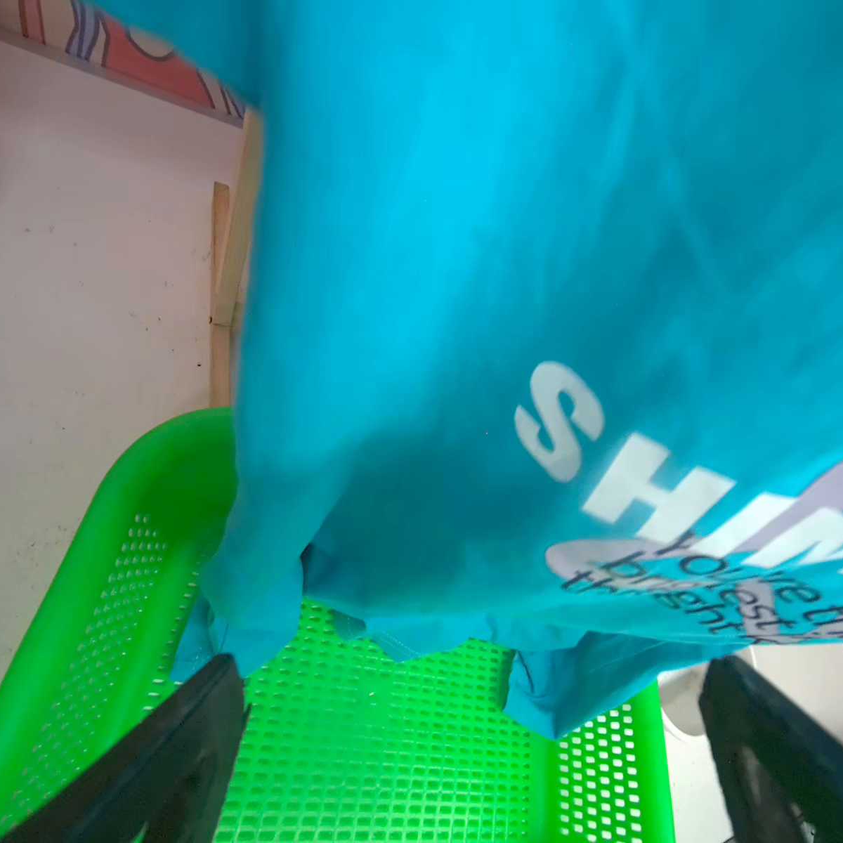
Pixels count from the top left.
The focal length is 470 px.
Operator: Q: in the gripper's own frame, how should the end effector translate to align with the turquoise t-shirt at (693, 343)?
1. left by 38 mm and up by 62 mm 2. right by 38 mm and up by 62 mm 3. left by 38 mm and down by 62 mm 4. right by 38 mm and down by 62 mm
Robot: 2
Operator: For alignment with the basket at (383, 750), how much vertical motion in the tool frame does the gripper need?
1. down by 251 mm 2. up by 251 mm
Robot: 1
Operator: Does the basket at (383, 750) lie left or right of the jaws?
1. left 2. right
Robot: 1
